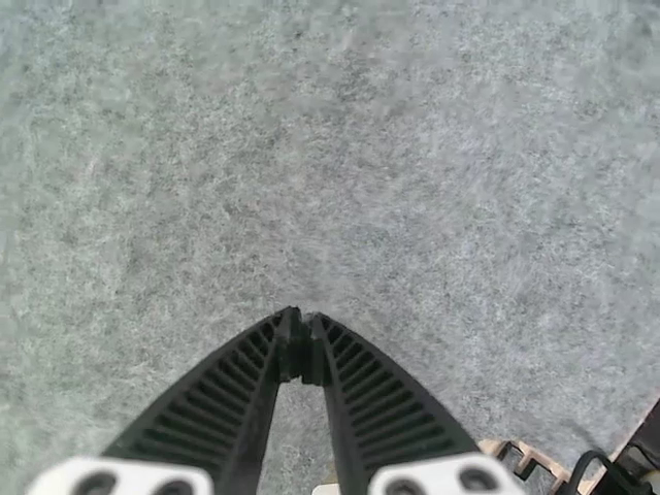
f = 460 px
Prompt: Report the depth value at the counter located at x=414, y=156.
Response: Approx. 9 inches.

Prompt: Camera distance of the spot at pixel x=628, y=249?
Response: Approx. 8 inches.

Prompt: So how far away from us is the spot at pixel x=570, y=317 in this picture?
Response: Approx. 8 inches.

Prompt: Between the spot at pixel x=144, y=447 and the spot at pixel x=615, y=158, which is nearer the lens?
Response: The spot at pixel x=144, y=447.

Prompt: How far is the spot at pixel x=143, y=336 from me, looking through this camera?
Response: Approx. 9 inches.

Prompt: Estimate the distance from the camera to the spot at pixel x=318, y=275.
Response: Approx. 9 inches.

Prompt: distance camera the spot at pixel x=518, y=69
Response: Approx. 9 inches.

